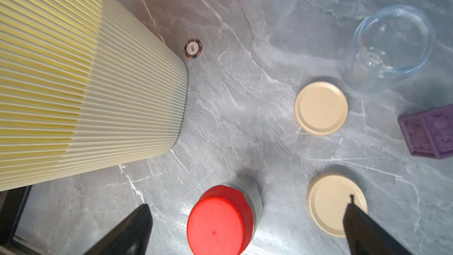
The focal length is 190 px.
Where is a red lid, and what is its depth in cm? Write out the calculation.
Location: (219, 229)
Edge pixels: (193, 207), (247, 245)
Size in pixels = √((247 - 193)² + (245 - 207)²) = 66 px
Actual size ≈ 6.7 cm
Depth = focal length × actual size / size in pixels = 190 × 6.7 / 66 = 19.3 cm
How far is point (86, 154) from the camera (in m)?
0.216
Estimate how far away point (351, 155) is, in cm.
30.6
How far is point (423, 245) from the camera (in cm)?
26.9
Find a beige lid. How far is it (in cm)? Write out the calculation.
Location: (331, 190)
Edge pixels: (315, 222), (352, 181)
Size in pixels = √((352 - 315)² + (222 - 181)²) = 55 px
Actual size ≈ 7.8 cm
Depth = focal length × actual size / size in pixels = 190 × 7.8 / 55 = 26.9 cm
